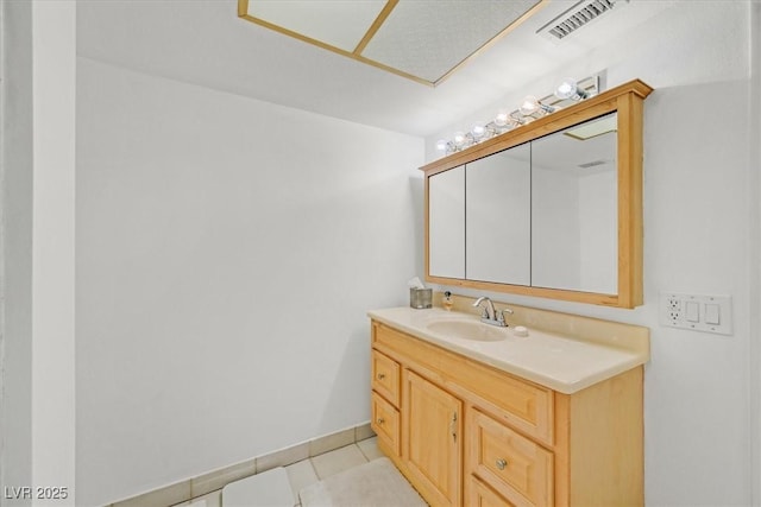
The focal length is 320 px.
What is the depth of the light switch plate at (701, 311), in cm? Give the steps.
Endpoints: (660, 311), (732, 315)
True span ≈ 25.0 cm
Span in the image = √((732 − 660)² + (315 − 311)²) = 72 px
Distance = focal length × true span ÷ span in the image = 320 × 25.0 ÷ 72 = 111.1 cm
